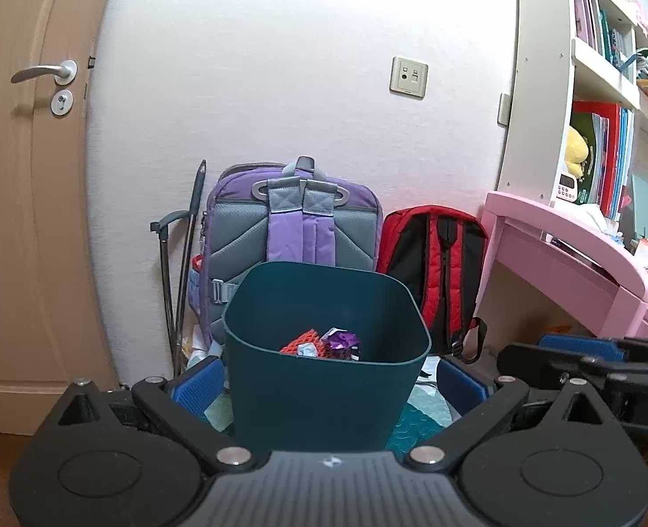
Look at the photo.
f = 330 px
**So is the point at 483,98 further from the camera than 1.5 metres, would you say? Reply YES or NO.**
NO

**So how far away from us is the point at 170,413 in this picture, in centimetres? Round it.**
It's about 7 centimetres away.

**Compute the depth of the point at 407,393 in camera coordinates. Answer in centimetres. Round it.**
Close to 33 centimetres.

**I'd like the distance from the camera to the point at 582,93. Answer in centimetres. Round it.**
Estimated at 53 centimetres.

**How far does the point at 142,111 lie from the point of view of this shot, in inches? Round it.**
Depth: 23 inches.

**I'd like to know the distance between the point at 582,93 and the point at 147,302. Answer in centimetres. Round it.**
Around 121 centimetres, point to point.

